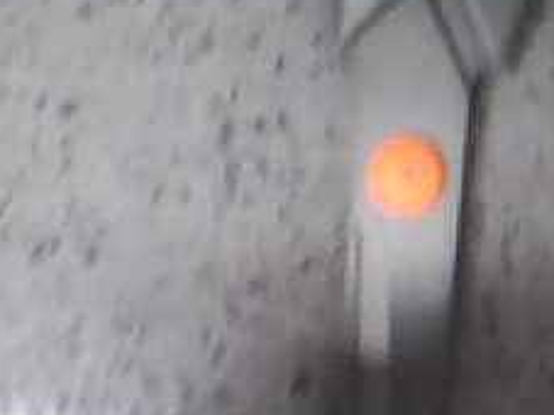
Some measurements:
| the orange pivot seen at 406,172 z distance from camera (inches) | 6.1 |
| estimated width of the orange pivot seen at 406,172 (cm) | 1.1 |
